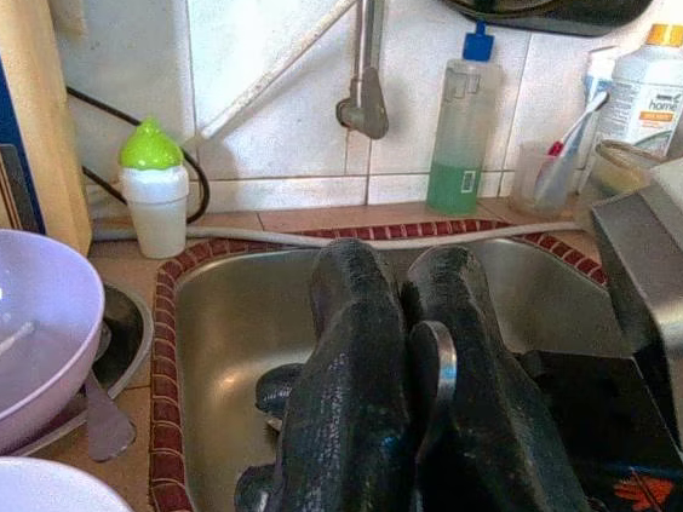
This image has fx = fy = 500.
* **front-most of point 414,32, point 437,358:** Point 437,358
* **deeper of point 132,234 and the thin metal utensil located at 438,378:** Point 132,234
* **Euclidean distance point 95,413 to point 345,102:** 39 cm
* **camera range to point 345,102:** 53 cm
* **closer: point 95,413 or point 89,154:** Point 95,413
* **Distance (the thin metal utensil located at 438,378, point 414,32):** 54 cm
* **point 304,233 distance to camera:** 52 cm
